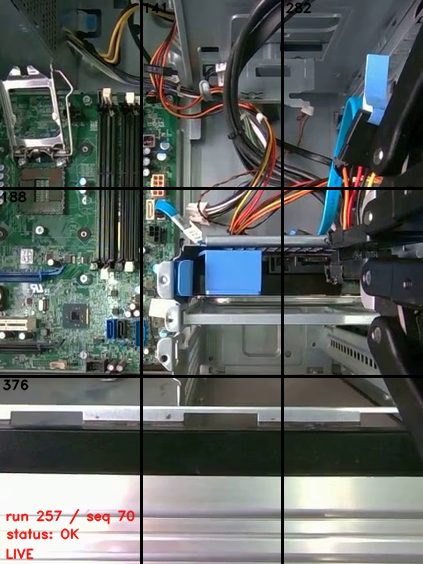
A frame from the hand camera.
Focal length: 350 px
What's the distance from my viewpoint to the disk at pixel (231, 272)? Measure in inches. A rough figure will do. 6 inches
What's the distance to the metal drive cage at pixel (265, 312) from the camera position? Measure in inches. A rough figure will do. 7 inches
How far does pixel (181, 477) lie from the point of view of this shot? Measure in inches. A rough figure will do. 6 inches
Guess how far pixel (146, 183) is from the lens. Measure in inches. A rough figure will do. 12 inches
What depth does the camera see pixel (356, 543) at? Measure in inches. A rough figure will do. 13 inches
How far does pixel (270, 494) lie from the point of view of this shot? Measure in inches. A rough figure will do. 13 inches
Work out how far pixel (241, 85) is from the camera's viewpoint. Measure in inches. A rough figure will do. 10 inches
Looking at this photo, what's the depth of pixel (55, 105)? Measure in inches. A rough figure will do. 11 inches
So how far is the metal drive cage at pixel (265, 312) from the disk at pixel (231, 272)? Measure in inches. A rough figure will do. 1 inch
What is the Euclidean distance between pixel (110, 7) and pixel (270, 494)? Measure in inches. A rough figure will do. 19 inches
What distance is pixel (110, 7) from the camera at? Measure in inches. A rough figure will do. 13 inches
